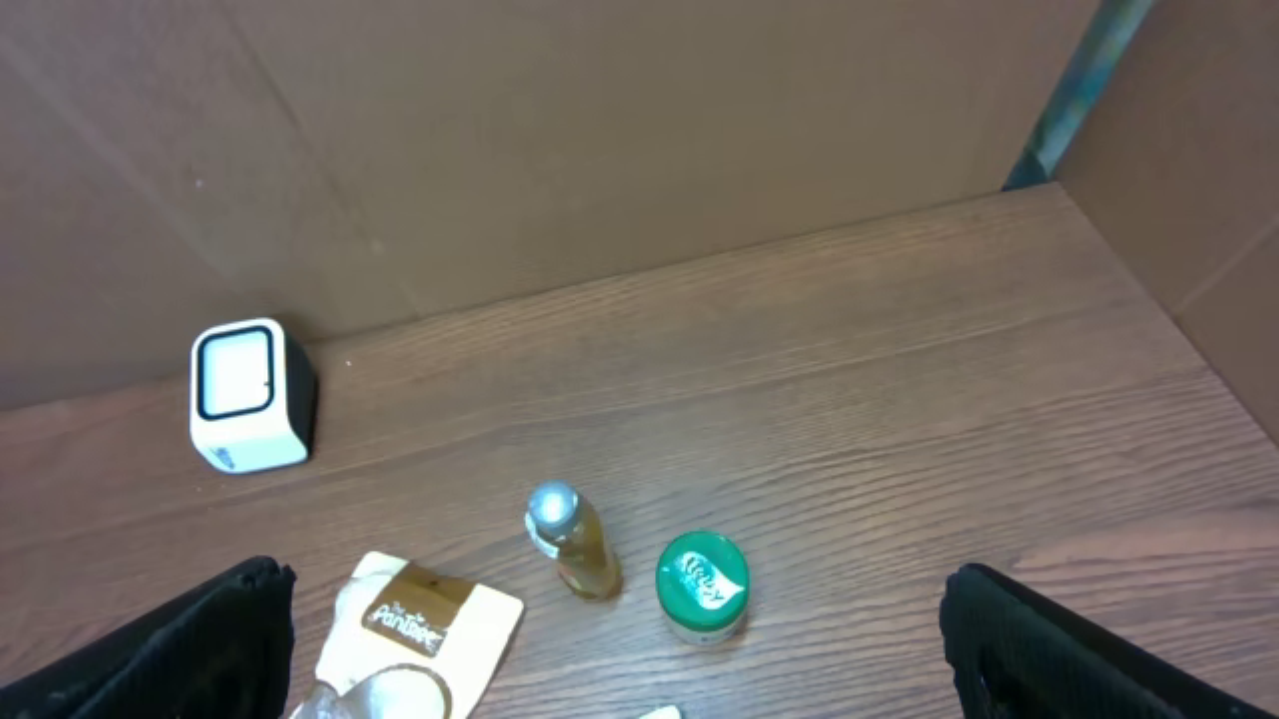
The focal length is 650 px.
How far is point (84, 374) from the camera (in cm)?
68.5
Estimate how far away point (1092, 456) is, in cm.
55.0
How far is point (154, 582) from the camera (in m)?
0.577
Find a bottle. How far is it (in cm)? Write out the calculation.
Location: (566, 540)
Opposite edges: (546, 554), (601, 527)
Span in pixels = √((601 − 546)² + (554 − 527)²) = 61 px
Physical span ≈ 4.3 cm
Distance = focal length × physical span ÷ span in pixels = 650 × 4.3 ÷ 61 = 45.8 cm
